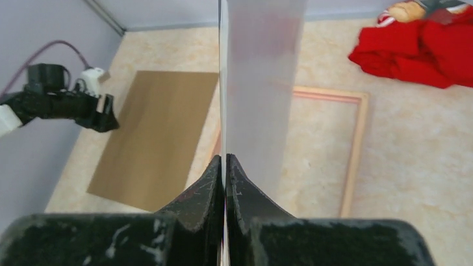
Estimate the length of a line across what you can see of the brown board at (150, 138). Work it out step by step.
Actual span ≈ 40.2 cm
Endpoints: (130, 206), (172, 71)
Apparent span = √((172 - 130)² + (206 - 71)²) = 141 px
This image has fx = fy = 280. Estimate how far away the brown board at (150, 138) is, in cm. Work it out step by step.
Distance = focal length · actual span / apparent span = 280 · 40.2 / 141 = 79.8 cm
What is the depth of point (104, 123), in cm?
71.8
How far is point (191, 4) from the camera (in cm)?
86.9
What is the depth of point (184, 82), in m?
0.83
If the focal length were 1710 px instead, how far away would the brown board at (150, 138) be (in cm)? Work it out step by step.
Distance = focal length · actual span / apparent span = 1710 · 40.2 / 141 = 487.5 cm
